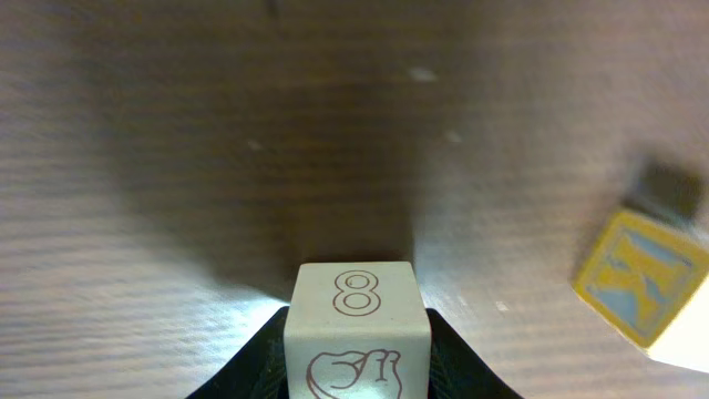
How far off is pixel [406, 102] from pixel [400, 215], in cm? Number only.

3.0

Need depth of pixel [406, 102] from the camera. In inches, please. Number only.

3.4

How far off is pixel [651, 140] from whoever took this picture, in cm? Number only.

9.9

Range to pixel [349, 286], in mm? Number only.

87

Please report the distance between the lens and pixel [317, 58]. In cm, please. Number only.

8.2

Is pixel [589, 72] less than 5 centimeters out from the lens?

No

